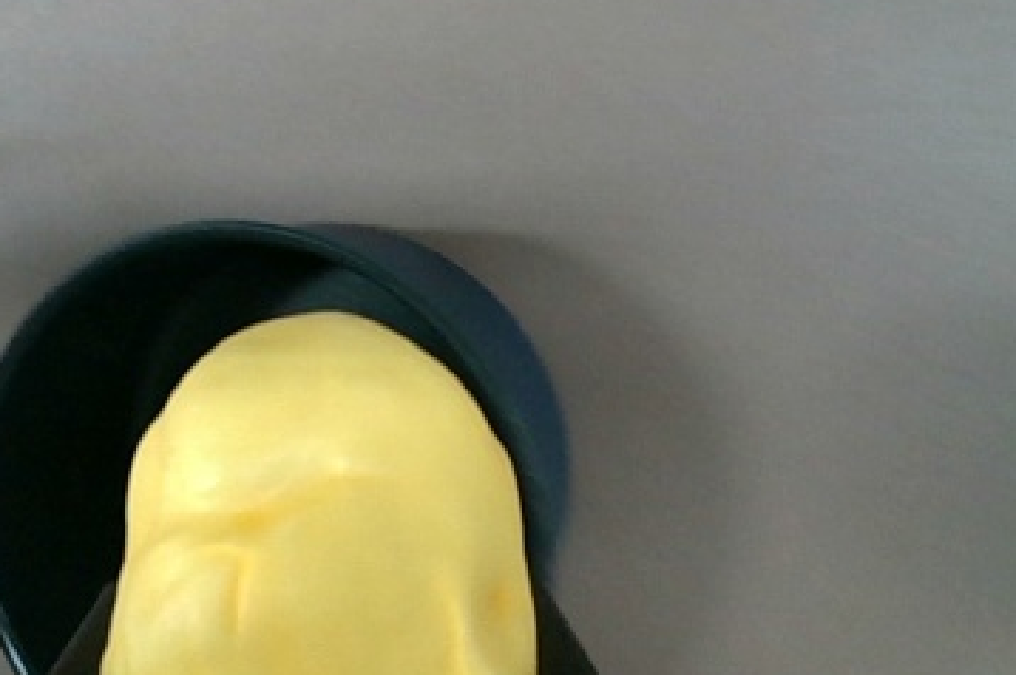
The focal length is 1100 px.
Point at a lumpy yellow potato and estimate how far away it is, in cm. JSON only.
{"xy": [319, 670], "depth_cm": 11.9}
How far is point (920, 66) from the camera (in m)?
0.317
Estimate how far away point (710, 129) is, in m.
0.334
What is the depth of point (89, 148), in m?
0.393
